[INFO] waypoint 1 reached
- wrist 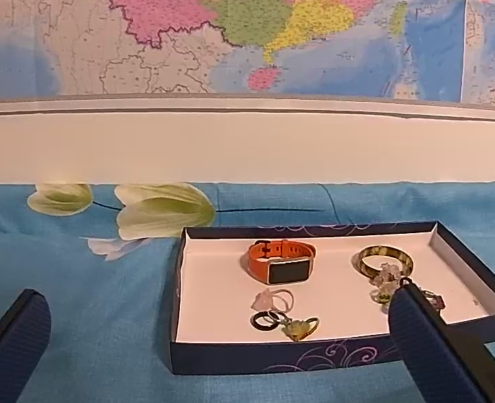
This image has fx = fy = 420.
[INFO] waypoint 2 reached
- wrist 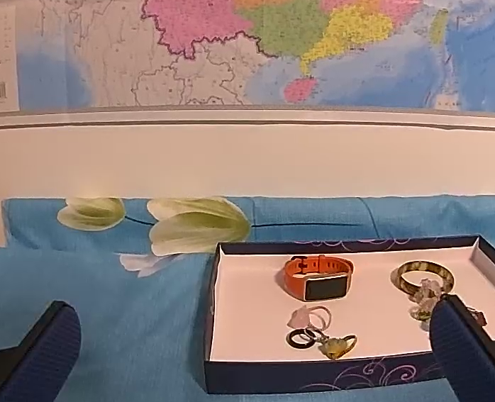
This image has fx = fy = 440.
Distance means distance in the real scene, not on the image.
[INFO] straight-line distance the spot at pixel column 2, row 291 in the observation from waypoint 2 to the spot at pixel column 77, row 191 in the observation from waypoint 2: 187 millimeters
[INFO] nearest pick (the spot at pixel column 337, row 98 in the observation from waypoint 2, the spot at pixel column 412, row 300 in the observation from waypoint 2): The spot at pixel column 412, row 300 in the observation from waypoint 2
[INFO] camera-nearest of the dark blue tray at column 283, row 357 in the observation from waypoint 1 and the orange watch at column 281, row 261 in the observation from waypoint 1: The dark blue tray
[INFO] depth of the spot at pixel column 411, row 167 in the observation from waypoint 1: 549 millimeters
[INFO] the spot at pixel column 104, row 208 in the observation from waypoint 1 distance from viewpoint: 509 millimeters
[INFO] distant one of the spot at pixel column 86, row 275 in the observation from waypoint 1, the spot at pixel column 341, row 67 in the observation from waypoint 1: The spot at pixel column 341, row 67 in the observation from waypoint 1
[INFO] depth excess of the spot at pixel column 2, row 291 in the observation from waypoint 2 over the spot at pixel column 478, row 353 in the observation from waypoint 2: 305 millimeters
